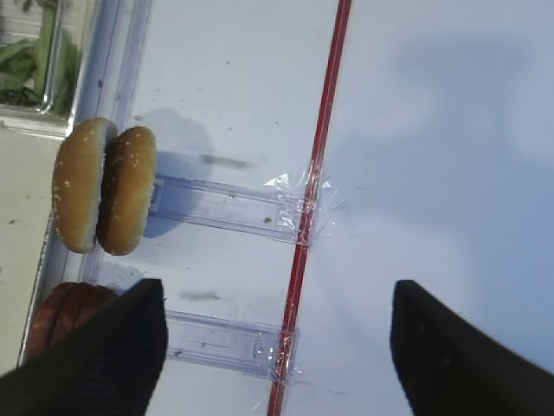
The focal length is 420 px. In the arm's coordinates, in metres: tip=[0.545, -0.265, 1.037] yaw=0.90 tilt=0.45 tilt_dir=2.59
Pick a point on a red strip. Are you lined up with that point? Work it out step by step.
Red strip: at (320, 140)
Where the gripper would land: (293, 254)
Gap right in the image ≈ 0.023 m
Gap up in the image ≈ 0.095 m
Image right, in the arm's axes = (cos(yaw), sin(yaw)) = (cos(0.90), sin(0.90)) = (0.622, 0.783)
Image up, in the arm's axes = (-sin(yaw), cos(yaw)) = (-0.783, 0.622)
Move = gap right × image right + gap up × image up = 0.023 × (0.622, 0.783) + 0.095 × (-0.783, 0.622) = (-0.060, 0.077) m
Goal = tip + move = (0.545, -0.265) + (-0.060, 0.077) = (0.485, -0.188) m
Length of the move = √((-0.060)² + 0.077²) = 0.098 m
Lined up (within 0.02 m)? 0.098 ≥ 0.02, so no
